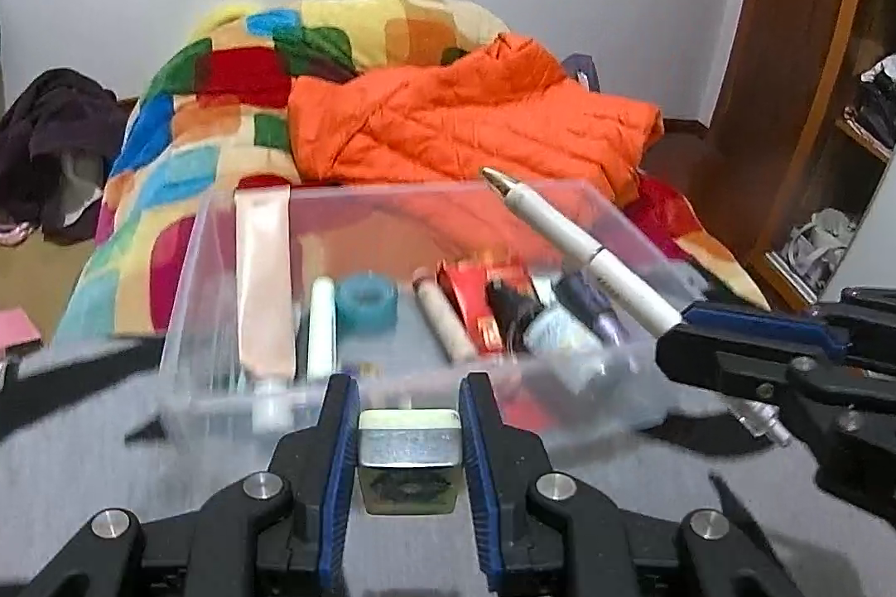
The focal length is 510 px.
Looking at the orange puffer jacket near (505, 106) and the tape roll near (368, 296), the one further back is the orange puffer jacket.
The tape roll near (368, 296) is approximately 0.04 m in width.
